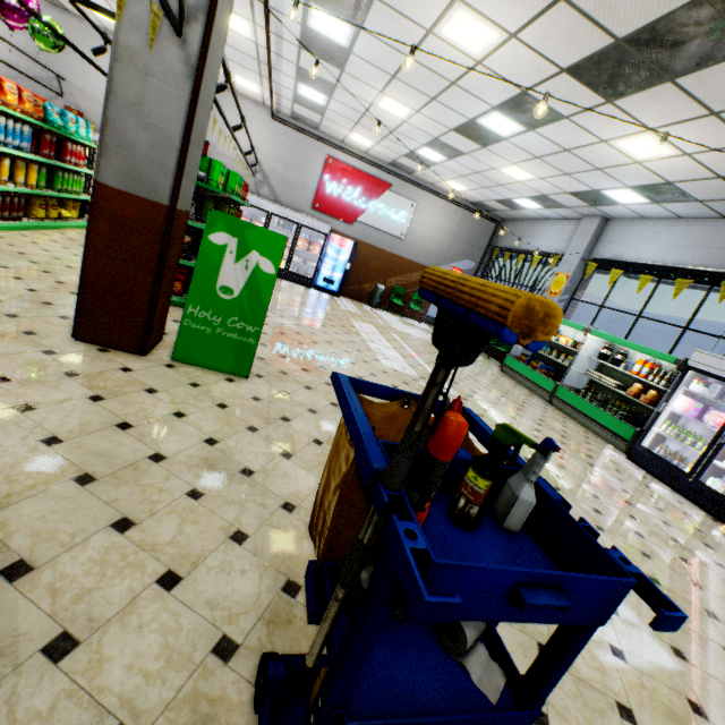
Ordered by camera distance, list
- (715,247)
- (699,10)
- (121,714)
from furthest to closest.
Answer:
(715,247)
(699,10)
(121,714)

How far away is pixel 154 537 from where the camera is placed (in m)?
1.99

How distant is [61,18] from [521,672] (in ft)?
54.4

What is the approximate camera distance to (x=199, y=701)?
141 centimetres

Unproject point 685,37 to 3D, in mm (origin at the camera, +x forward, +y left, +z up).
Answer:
(3820, -3408, 3420)

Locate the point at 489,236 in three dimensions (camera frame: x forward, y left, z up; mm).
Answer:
(14828, -5213, 5167)

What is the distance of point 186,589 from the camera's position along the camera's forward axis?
1790 mm

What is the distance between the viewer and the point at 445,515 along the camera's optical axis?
1215mm

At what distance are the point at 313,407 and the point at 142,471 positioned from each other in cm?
201

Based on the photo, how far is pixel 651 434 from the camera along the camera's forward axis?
6.84 m

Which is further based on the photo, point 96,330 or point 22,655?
point 96,330

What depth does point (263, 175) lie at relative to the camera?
40.6 ft

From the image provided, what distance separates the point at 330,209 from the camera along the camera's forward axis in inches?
517

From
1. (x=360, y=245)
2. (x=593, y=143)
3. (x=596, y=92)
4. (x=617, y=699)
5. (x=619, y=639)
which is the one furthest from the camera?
(x=360, y=245)

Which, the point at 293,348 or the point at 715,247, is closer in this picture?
the point at 293,348

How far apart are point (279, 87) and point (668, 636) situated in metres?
12.5

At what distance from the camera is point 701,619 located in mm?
3059

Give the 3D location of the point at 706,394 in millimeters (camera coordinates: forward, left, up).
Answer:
(6098, -5783, -543)

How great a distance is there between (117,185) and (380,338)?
21.8 feet

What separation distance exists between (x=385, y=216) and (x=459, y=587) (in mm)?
14165

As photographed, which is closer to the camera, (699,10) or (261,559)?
(261,559)

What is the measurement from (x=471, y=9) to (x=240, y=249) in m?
4.20

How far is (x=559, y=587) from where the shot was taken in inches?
35.5
